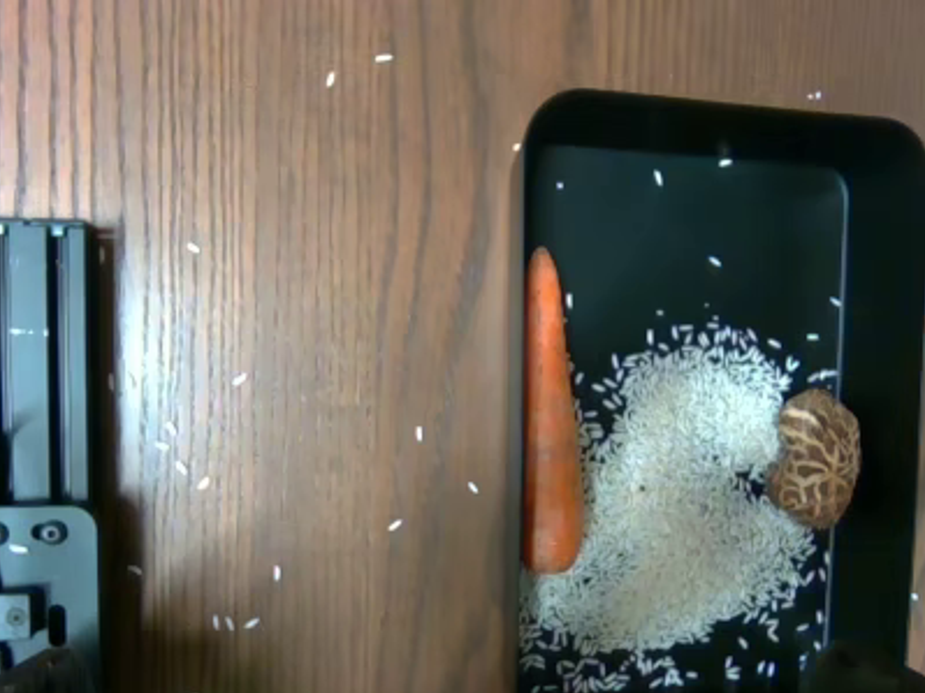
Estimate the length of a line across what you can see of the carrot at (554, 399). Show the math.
Real size ≈ 12.7 cm
Opposite edges: (552, 571), (556, 267)
Apparent size = √((556 − 552)² + (571 − 267)²) = 304 px
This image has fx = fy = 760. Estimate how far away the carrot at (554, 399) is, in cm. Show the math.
Distance from the camera = focal length × real size / apparent size = 760 × 12.7 / 304 = 31.8 cm
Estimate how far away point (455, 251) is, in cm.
32.1
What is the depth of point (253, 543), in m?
0.314
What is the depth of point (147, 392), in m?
0.300
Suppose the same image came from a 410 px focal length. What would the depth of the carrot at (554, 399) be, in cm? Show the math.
Distance from the camera = focal length × real size / apparent size = 410 × 12.7 / 304 = 17.1 cm
